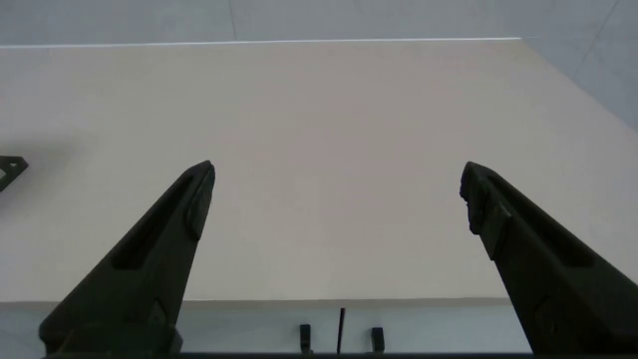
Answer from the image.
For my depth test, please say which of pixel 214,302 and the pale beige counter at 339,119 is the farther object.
the pale beige counter at 339,119
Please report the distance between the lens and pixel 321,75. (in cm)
56.3 cm
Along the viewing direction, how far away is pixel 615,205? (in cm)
37.6 cm
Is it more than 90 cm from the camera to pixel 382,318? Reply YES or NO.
NO
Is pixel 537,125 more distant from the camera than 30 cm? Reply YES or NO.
YES
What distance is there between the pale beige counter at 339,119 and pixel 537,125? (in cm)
29.3 cm
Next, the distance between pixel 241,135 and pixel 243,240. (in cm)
17.1 cm
